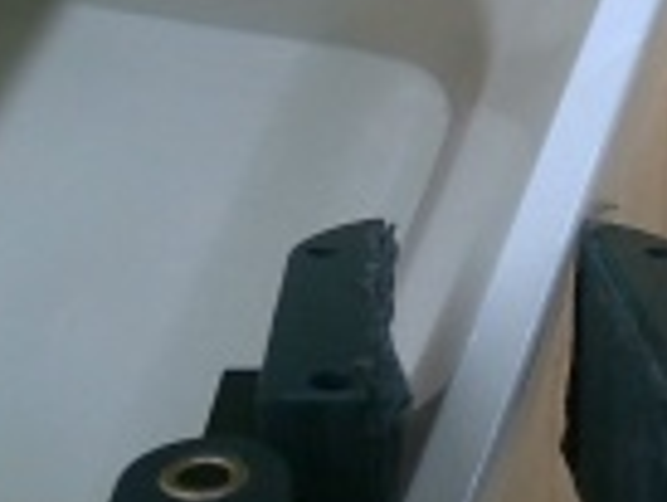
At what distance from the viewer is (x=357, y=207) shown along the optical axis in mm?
189

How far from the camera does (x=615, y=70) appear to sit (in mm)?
104

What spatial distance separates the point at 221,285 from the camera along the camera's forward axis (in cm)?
18.8

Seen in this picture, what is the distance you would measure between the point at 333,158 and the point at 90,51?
60 mm

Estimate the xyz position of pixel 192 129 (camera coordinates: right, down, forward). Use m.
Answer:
(-0.026, -0.023, 0.206)

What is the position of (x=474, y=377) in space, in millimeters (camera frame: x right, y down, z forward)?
(13, 11, 94)

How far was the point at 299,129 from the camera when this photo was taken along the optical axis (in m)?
0.20

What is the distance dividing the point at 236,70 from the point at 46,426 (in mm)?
76

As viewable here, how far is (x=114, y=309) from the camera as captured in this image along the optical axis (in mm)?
191

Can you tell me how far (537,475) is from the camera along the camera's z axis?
0.504 ft

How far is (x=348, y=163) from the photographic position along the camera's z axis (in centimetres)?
19.4

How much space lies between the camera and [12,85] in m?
0.22

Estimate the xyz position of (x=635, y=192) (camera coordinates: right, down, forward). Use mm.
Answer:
(50, -10, 173)

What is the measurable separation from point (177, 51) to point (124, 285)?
0.05 m

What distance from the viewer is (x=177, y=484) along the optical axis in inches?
2.95
